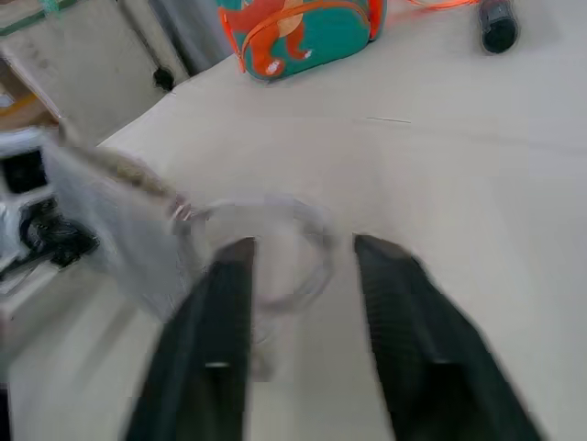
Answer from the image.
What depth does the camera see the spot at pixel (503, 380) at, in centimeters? ~6.2 centimeters.
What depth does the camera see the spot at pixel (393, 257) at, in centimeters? ~7.9 centimeters.
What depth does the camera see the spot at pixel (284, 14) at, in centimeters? ~49.9 centimeters.
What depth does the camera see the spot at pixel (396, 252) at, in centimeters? ~8.2 centimeters.
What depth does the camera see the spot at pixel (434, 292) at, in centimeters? ~7.1 centimeters.
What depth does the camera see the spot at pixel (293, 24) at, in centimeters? ~50.1 centimeters.
